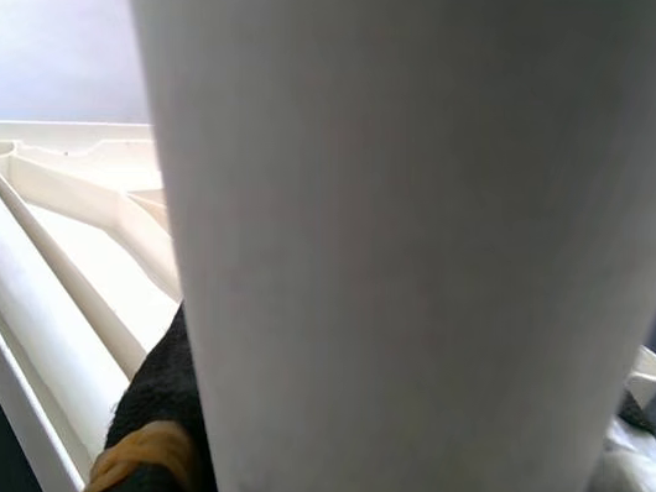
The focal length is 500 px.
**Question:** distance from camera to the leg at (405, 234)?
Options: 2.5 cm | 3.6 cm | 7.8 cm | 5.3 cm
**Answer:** 5.3 cm

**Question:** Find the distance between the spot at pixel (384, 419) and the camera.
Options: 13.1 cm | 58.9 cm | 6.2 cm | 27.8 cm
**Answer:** 6.2 cm

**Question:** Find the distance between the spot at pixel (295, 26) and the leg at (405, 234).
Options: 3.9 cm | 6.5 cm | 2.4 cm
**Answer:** 2.4 cm

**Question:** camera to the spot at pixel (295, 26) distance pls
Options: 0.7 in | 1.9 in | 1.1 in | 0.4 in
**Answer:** 1.9 in

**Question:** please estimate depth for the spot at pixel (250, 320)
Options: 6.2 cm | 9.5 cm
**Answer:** 6.2 cm

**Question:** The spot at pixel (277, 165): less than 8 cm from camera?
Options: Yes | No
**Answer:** Yes

